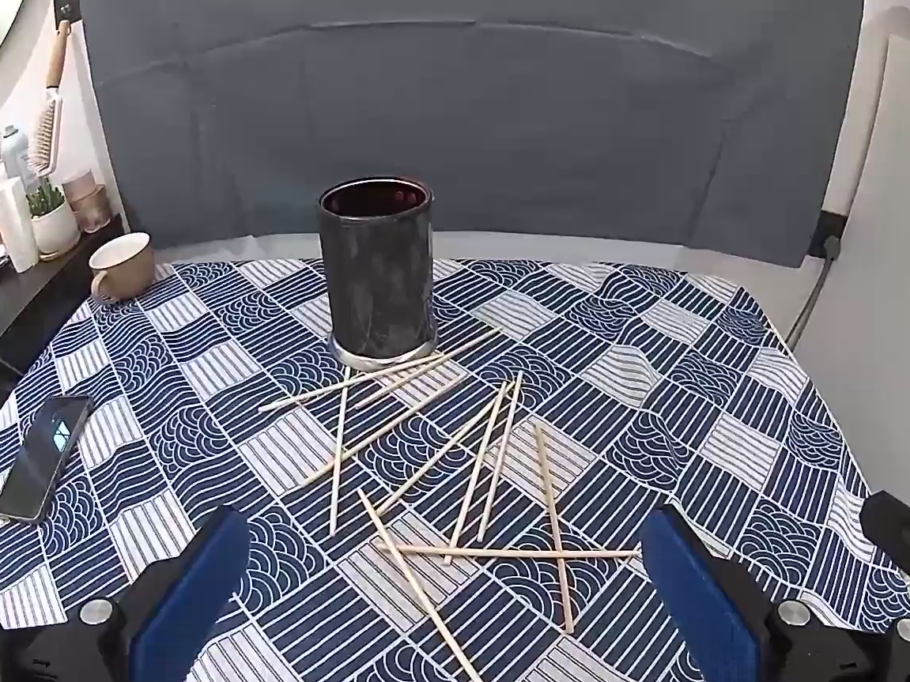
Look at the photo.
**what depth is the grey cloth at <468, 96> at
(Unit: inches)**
About 21.8 in

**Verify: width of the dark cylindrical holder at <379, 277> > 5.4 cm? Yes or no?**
Yes

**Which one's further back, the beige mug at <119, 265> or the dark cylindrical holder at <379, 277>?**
The beige mug

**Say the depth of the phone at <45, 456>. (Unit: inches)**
About 14.4 in

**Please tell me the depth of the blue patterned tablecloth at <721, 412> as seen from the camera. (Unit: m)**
About 0.437 m

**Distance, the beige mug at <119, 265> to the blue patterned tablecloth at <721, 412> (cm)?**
About 74.9 cm

